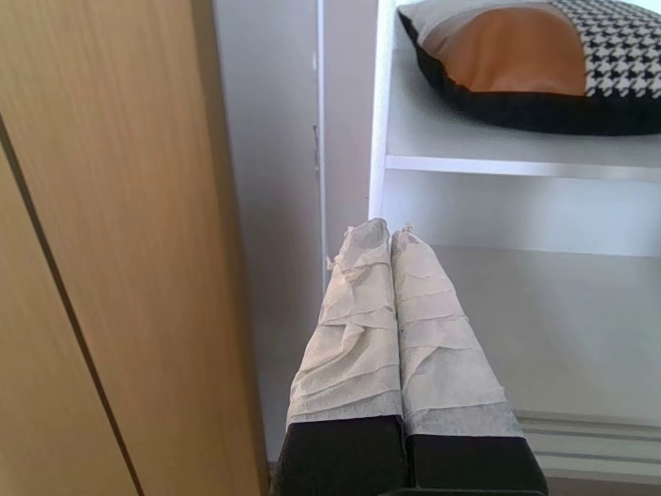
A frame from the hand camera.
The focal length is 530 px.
Distance, the pillow located at x=593, y=62 to pixel x=74, y=213?
59.4 centimeters
What's the length of the vector from pixel x=581, y=205 to pixel x=155, y=53?
105.6 centimeters
Check if the pillow located at x=593, y=62 is closer to camera than pixel x=197, y=76. Answer yes or no.
no
